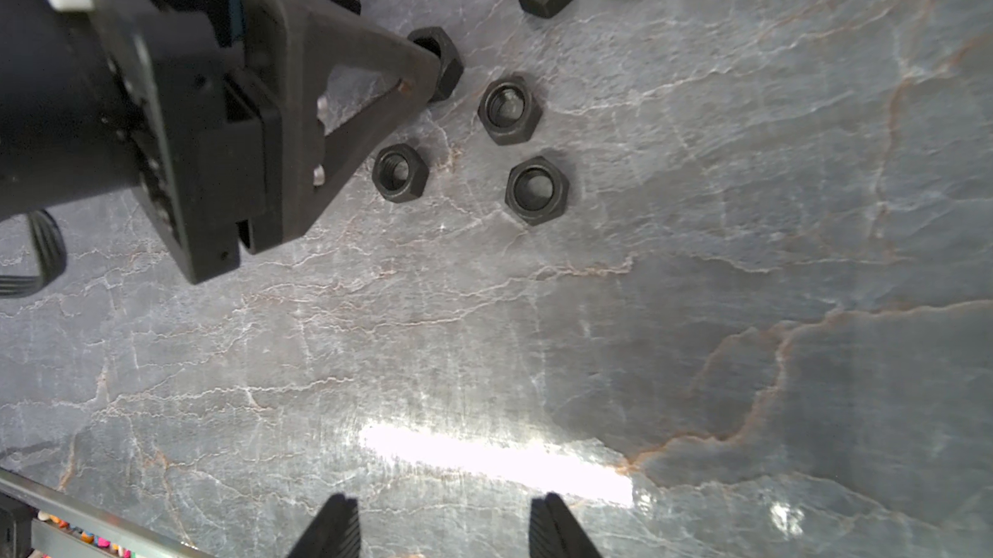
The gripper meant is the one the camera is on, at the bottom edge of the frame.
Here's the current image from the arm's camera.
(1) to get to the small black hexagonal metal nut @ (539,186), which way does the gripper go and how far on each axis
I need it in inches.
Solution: right: 1.4 / up: 1.8 / forward: 3.7
